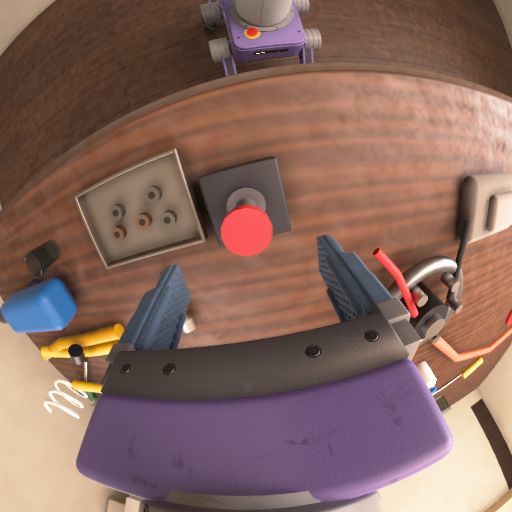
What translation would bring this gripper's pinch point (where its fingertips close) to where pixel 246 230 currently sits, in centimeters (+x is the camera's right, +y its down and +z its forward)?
(-0.4, -3.2, 5.2)

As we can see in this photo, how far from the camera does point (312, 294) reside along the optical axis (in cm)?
42.7

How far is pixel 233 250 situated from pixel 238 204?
0.069 meters

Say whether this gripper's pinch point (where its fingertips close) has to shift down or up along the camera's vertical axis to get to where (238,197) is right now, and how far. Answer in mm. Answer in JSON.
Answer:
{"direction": "up", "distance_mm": 84}

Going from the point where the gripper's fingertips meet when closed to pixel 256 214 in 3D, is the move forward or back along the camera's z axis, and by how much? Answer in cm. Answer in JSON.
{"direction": "forward", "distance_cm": 4.5}

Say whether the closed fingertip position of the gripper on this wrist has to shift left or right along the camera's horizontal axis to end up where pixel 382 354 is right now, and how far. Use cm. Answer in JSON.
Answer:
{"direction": "right", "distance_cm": 3.8}

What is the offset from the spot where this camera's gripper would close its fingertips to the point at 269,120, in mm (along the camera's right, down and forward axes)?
(24, -203, 131)

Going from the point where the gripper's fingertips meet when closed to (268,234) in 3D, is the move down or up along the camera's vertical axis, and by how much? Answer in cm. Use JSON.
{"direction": "up", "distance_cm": 2.8}

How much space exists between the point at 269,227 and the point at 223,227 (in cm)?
4.2

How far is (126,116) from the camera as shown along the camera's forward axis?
0.987ft

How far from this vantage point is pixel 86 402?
4.477 ft

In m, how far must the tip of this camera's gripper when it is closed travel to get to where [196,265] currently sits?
0.254

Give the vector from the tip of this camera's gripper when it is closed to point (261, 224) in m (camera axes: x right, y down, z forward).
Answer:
(0.009, -0.037, 0.050)

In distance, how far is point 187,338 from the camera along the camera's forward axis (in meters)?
0.471

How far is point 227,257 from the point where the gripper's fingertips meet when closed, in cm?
23.3

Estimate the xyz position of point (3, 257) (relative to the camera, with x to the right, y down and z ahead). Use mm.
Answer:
(-724, 4, 350)

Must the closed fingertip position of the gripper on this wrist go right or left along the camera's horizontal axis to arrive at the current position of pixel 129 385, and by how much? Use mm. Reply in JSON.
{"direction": "left", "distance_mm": 35}

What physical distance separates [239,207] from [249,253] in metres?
0.045

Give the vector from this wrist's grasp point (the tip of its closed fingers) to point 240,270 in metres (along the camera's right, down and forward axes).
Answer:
(-0.023, 0.017, 0.241)

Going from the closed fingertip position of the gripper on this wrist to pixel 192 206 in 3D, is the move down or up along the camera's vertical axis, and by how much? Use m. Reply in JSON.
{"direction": "up", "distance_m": 0.080}
